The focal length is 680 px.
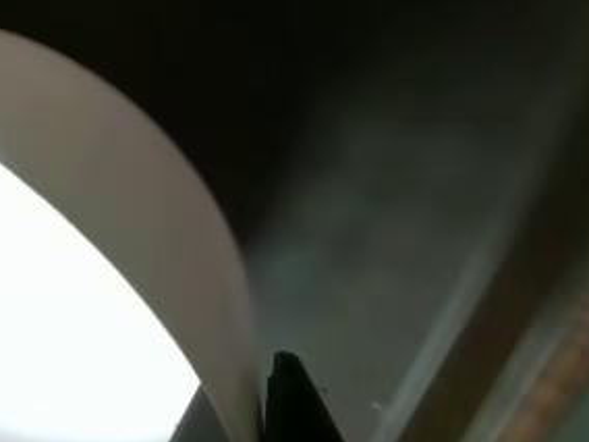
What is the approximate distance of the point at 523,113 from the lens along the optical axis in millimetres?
139

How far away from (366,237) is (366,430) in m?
0.052

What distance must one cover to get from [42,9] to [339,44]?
5.7 cm

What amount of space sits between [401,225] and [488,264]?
2.2 centimetres

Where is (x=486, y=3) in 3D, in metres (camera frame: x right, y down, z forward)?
(0.037, -0.042, 0.129)

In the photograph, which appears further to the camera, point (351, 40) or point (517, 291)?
point (517, 291)

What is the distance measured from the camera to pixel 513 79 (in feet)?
0.447

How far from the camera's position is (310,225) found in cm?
14.5

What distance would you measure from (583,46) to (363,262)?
0.062 meters

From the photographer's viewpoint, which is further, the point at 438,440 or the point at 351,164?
the point at 438,440

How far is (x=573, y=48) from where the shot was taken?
135 mm

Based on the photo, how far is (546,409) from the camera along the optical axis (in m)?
0.172

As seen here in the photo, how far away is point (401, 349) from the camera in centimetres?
16.0

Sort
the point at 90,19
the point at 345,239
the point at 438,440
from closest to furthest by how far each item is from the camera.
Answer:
the point at 90,19 < the point at 345,239 < the point at 438,440

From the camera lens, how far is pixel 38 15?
0.121 meters

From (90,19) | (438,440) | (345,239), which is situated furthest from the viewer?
(438,440)

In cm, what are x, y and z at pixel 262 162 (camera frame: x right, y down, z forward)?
(-0.7, -1.2, 13.8)

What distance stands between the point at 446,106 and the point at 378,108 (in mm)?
14

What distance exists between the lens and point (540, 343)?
0.537 feet

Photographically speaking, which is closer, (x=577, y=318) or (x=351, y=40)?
(x=351, y=40)

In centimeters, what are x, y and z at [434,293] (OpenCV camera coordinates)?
(3.1, 1.6, 15.5)

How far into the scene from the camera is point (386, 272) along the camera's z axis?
152mm

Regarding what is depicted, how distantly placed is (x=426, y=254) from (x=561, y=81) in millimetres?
45
